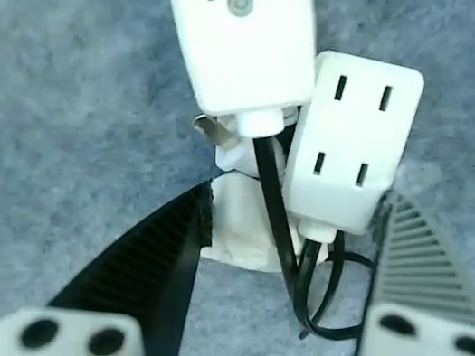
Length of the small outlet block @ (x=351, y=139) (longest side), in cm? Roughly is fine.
around 5 cm

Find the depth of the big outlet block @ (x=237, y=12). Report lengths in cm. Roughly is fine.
Its depth is about 9 cm.

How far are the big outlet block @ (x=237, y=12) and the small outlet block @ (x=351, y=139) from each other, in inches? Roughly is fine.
Estimated: 2 in.

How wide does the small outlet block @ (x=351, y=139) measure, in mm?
Something like 30 mm.

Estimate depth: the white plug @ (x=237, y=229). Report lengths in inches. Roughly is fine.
About 5 in.

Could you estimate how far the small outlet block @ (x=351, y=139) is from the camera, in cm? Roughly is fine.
Looks like 12 cm.

